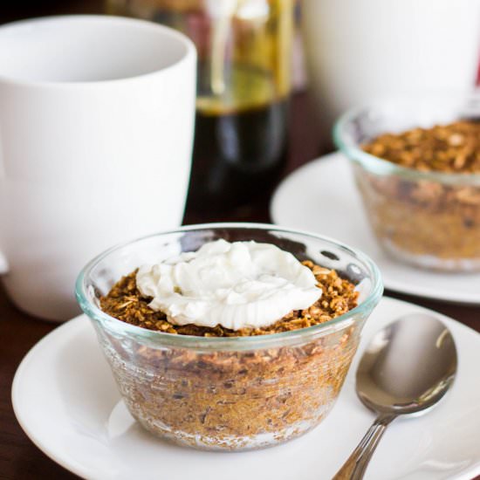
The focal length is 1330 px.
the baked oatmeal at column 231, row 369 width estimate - 8.2 cm
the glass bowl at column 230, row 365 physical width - 8.7 cm
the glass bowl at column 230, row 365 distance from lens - 44.3 cm
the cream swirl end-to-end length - 6.4 cm
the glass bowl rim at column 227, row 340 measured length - 10.3 cm
